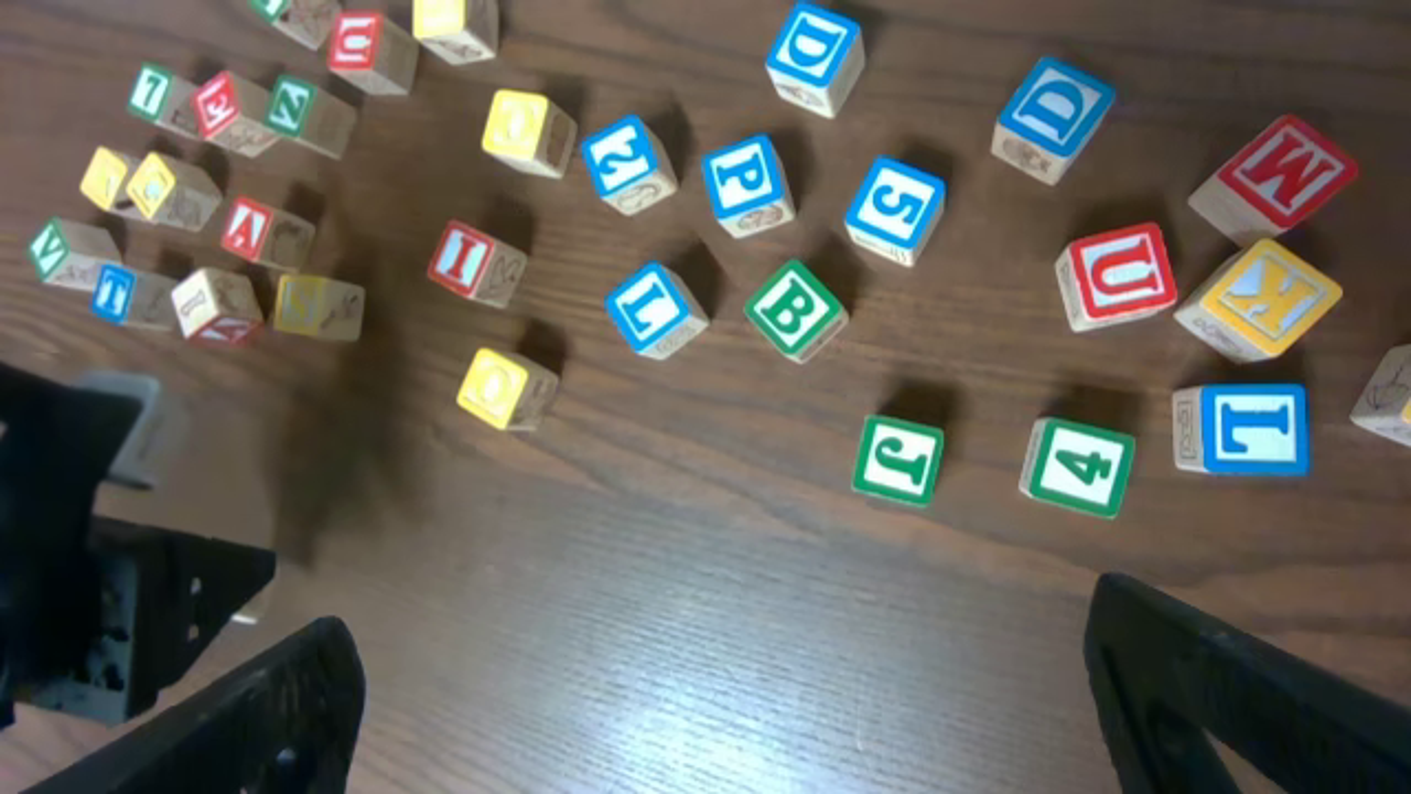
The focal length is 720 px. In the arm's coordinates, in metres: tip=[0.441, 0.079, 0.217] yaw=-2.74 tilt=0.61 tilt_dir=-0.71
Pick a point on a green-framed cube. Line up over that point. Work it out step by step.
Green-framed cube: at (905, 444)
Going straight down, the gripper lands at: (853, 530)
Offset right in the image ≈ 0.023 m
Offset up in the image ≈ 0.036 m
Image right, in the arm's axes = (cos(yaw), sin(yaw)) = (cos(-2.74), sin(-2.74)) = (-0.920, -0.391)
Image up, in the arm's axes = (-sin(yaw), cos(yaw)) = (0.391, -0.920)
Move = offset right × image right + offset up × image up = 0.023 × (-0.920, -0.391) + 0.036 × (0.391, -0.920) = (-0.007, -0.042) m
Target = tip + move = (0.441, 0.079) + (-0.007, -0.042) = (0.434, 0.037) m
Length of the move = √((-0.007)² + (-0.042)²) = 0.043 m
Lined up before moving (within 0.02 m)? 0.043 ≥ 0.02, so no
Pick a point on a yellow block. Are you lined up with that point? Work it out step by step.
Yellow block: at (1271, 296)
Going straight down, the gripper lands at: (853, 530)
Offset right in the image ≈ 0.144 m
Offset up in the image ≈ 0.084 m
Image right, in the arm's axes = (cos(yaw), sin(yaw)) = (cos(-2.74), sin(-2.74)) = (-0.920, -0.391)
Image up, in the arm's axes = (-sin(yaw), cos(yaw)) = (0.391, -0.920)
Move = offset right × image right + offset up × image up = 0.144 × (-0.920, -0.391) + 0.084 × (0.391, -0.920) = (-0.100, -0.134) m
Target = tip + move = (0.441, 0.079) + (-0.100, -0.134) = (0.341, -0.055) m
Length of the move = √((-0.100)² + (-0.134)²) = 0.167 m
Lined up (within 0.02 m)? 0.167 ≥ 0.02, so no
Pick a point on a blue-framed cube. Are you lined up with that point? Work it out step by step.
Blue-framed cube: at (1054, 111)
Going straight down, the gripper lands at: (853, 530)
Offset right in the image ≈ 0.080 m
Offset up in the image ≈ 0.158 m
Image right, in the arm's axes = (cos(yaw), sin(yaw)) = (cos(-2.74), sin(-2.74)) = (-0.920, -0.391)
Image up, in the arm's axes = (-sin(yaw), cos(yaw)) = (0.391, -0.920)
Move = offset right × image right + offset up × image up = 0.080 × (-0.920, -0.391) + 0.158 × (0.391, -0.920) = (-0.012, -0.177) m
Target = tip + move = (0.441, 0.079) + (-0.012, -0.177) = (0.429, -0.098) m
Length of the move = √((-0.012)² + (-0.177)²) = 0.177 m
Lined up (within 0.02 m)? 0.177 ≥ 0.02, so no
